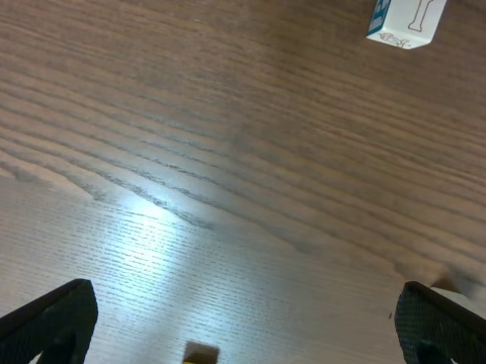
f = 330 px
Prompt: Lining up with the block @ (404,23) — what's the left/right and up/down move for the gripper?
Response: That's 93 millimetres to the right and 72 millimetres up.

Prompt: Checking: how far is the block @ (404,23) from my camera right now?
Response: Roughly 187 millimetres.

